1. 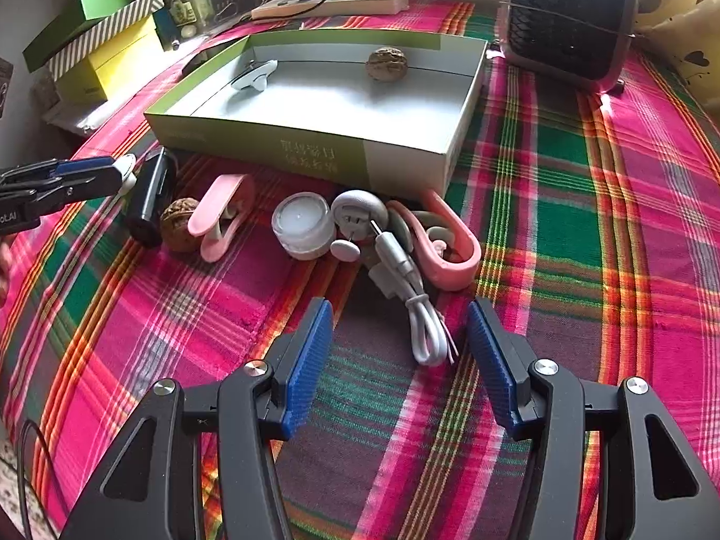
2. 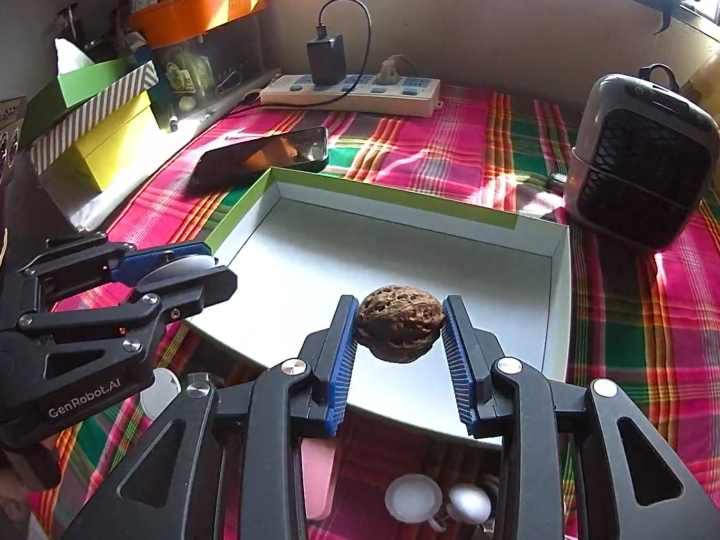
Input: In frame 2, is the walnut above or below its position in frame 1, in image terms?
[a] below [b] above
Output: [a]
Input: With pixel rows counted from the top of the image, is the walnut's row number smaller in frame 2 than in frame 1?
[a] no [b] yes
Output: [a]
